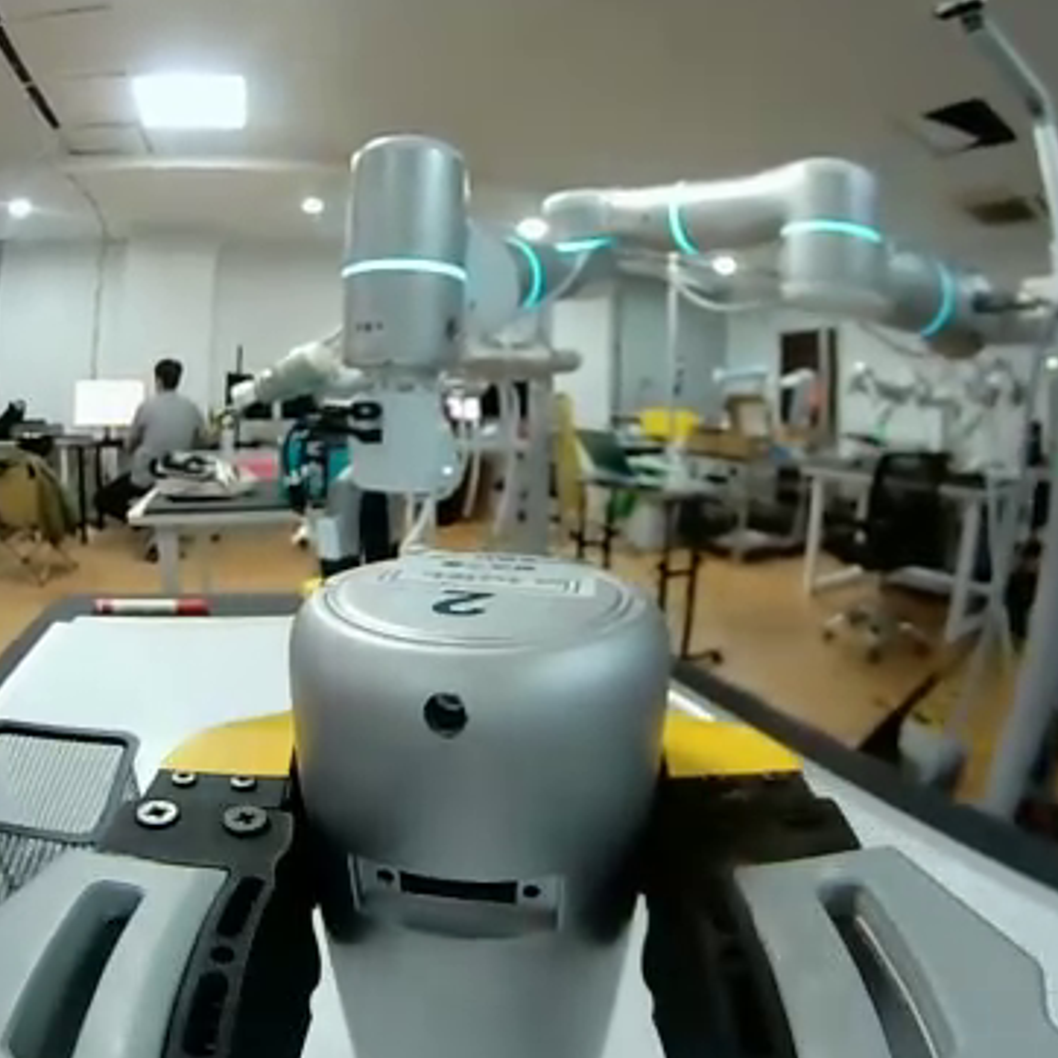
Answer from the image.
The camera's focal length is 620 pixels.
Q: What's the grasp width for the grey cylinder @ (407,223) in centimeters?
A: 9.1cm
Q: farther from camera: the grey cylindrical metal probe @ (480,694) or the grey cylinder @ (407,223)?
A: the grey cylinder
